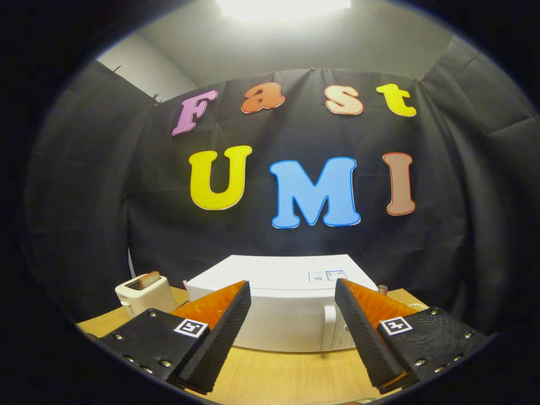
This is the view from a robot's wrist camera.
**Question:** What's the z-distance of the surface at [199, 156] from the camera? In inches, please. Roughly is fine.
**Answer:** The surface at [199, 156] lies at roughly 30 inches from the camera.

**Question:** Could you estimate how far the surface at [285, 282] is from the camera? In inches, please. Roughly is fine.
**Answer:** From where the picture was taken, the surface at [285, 282] is about 14 inches away.

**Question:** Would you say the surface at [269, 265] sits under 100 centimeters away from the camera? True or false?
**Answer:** true

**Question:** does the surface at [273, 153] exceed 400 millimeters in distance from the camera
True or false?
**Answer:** true

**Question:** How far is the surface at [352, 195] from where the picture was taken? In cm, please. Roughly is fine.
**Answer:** From the viewpoint of this photo, the surface at [352, 195] is 61 centimeters away.

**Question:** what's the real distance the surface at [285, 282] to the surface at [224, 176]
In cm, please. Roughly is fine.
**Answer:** The distance from the surface at [285, 282] to the surface at [224, 176] is 54 centimeters.

